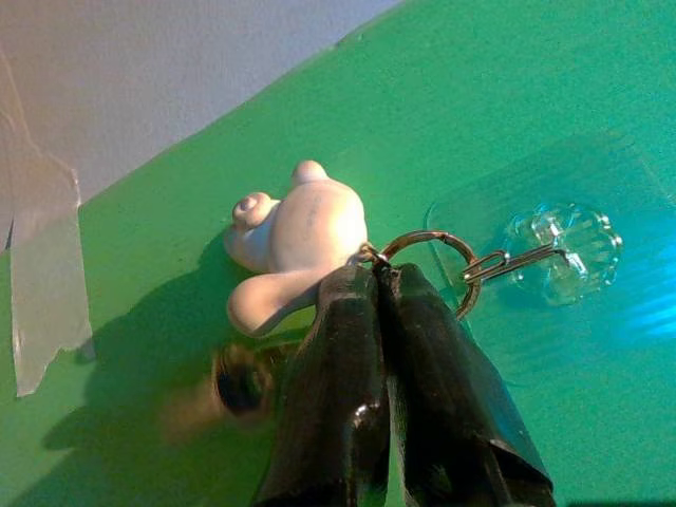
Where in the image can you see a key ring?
(429, 260)

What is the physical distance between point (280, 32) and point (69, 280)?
0.129 meters

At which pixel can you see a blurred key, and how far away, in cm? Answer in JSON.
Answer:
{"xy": [242, 379], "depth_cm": 12.7}

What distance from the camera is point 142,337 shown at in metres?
0.150

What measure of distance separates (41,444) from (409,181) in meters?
0.162

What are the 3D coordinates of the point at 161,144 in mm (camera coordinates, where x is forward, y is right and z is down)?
(173, -72, -42)

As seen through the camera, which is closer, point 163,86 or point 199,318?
point 199,318

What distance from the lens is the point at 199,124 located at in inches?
6.57

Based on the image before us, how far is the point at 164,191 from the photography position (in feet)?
0.540

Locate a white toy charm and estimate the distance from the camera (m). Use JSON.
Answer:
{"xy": [300, 238], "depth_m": 0.108}

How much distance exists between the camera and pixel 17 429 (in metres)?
0.164

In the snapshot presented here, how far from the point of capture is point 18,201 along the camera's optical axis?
20.1 cm

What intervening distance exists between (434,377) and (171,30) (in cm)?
19.1

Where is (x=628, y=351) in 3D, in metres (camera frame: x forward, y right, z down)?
(0.098, 0.067, 0.024)

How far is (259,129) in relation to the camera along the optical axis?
153mm

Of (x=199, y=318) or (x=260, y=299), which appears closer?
(x=260, y=299)

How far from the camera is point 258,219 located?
0.402 ft

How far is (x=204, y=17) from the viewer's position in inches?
7.14

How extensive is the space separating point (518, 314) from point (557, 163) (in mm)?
41

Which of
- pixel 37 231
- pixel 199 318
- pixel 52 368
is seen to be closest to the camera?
pixel 199 318
